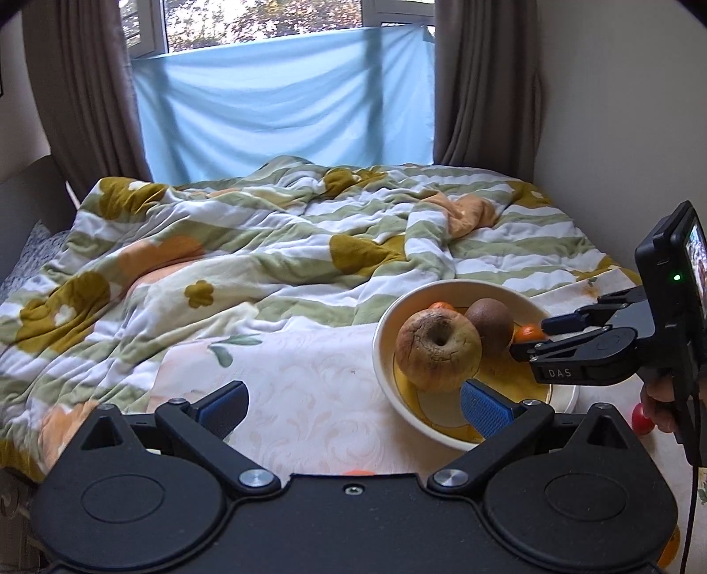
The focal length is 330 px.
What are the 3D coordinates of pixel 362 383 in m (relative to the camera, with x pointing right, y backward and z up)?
(0.007, -0.294, -0.068)

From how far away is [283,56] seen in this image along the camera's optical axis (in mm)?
1017

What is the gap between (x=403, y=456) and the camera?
0.789 ft

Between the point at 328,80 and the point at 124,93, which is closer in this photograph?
the point at 124,93

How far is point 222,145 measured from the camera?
1.228 metres

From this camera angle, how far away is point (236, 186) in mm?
1037

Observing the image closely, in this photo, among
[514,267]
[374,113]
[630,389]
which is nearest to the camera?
[630,389]

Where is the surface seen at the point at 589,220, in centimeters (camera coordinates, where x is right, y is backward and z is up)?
(82.4, -91.3, 30.9)

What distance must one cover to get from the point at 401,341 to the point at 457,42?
1258 mm

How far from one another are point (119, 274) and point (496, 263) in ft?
3.077

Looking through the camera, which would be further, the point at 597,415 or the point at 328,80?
the point at 328,80

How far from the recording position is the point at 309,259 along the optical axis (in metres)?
0.690

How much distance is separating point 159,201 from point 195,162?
61.6 cm

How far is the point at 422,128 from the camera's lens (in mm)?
1313

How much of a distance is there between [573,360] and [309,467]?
20.6cm

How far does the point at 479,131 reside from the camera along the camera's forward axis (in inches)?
45.43

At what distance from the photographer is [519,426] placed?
8.0 cm

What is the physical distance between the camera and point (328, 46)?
101.2 cm

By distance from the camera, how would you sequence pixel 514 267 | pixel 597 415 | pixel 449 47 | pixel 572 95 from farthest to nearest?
1. pixel 449 47
2. pixel 572 95
3. pixel 514 267
4. pixel 597 415

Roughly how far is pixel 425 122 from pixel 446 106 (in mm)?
184

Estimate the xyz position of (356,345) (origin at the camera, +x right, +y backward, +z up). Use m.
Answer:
(0.002, -0.329, -0.037)

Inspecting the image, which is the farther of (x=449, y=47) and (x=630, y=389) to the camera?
(x=449, y=47)

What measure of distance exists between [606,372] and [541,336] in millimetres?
122
